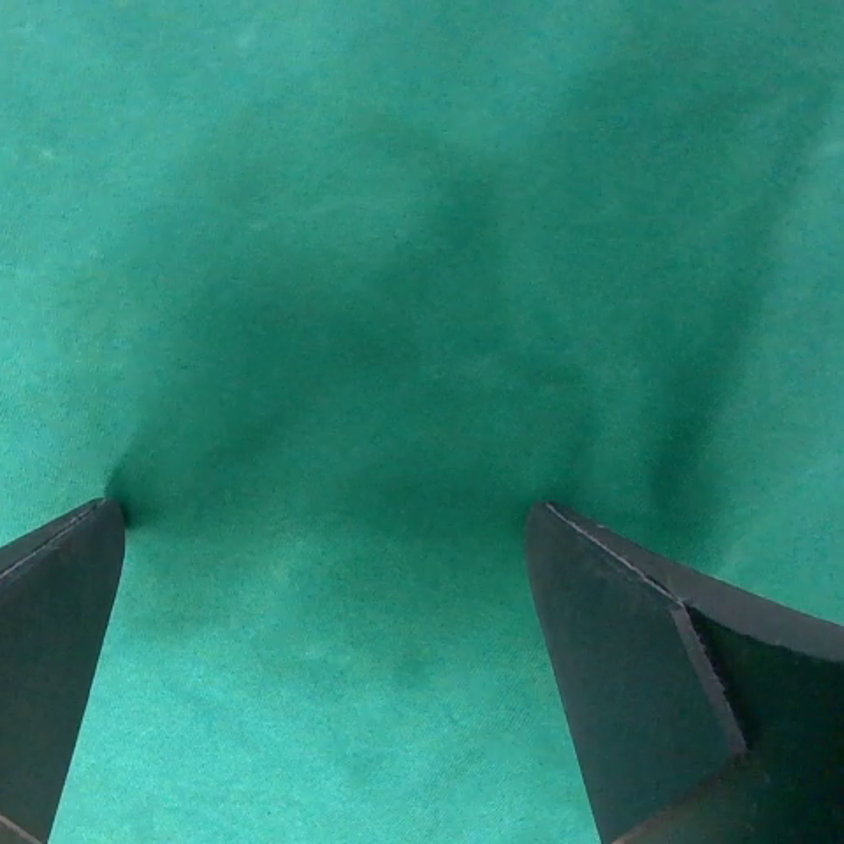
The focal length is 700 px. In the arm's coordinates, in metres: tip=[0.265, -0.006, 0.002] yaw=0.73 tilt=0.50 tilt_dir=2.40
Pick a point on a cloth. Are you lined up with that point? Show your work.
Cloth: at (347, 280)
Where the gripper would land: (312, 502)
Error right in the image ≈ 0.007 m
Error up in the image ≈ 0.048 m
Image right, in the arm's axes = (cos(yaw), sin(yaw)) = (cos(0.73), sin(0.73)) = (0.745, 0.667)
Image up, in the arm's axes = (-sin(yaw), cos(yaw)) = (-0.667, 0.745)
Move = error right × image right + error up × image up = 0.007 × (0.745, 0.667) + 0.048 × (-0.667, 0.745) = (-0.027, 0.040) m
Target = tip + move = (0.265, -0.006) + (-0.027, 0.040) = (0.238, 0.034) m
Length of the move = √((-0.027)² + 0.040²) = 0.048 m
Lined up (within 0.02 m)? 0.048 ≥ 0.02, so no
